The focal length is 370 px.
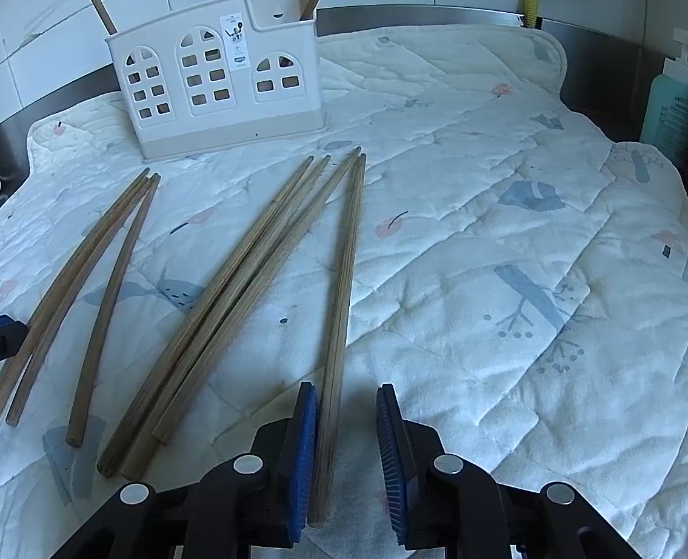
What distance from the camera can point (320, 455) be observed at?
111 millimetres

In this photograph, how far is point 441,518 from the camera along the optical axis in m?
0.059

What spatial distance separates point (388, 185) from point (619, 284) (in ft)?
0.494

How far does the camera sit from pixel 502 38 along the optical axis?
0.347m

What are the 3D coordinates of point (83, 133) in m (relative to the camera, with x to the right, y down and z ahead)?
(-0.381, -0.222, 0.421)

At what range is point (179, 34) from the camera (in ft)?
0.800

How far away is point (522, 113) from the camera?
13.43 inches

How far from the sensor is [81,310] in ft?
0.577

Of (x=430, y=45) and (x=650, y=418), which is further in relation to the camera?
(x=430, y=45)

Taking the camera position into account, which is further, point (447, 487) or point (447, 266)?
point (447, 266)

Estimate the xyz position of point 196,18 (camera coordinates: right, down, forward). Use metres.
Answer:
(-0.120, -0.218, 0.236)

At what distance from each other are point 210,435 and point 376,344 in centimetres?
7.2

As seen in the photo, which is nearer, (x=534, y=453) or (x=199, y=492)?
(x=199, y=492)

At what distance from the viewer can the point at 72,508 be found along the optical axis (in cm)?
9.5

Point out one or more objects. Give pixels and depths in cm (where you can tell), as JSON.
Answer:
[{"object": "teal bottle", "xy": [668, 102]}, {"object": "white utensil holder", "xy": [216, 82], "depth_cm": 28.0}, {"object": "single chopstick", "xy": [344, 283], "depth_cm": 16.5}]

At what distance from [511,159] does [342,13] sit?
277mm

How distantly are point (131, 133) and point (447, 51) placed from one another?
41.9cm

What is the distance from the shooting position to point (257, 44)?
0.855ft
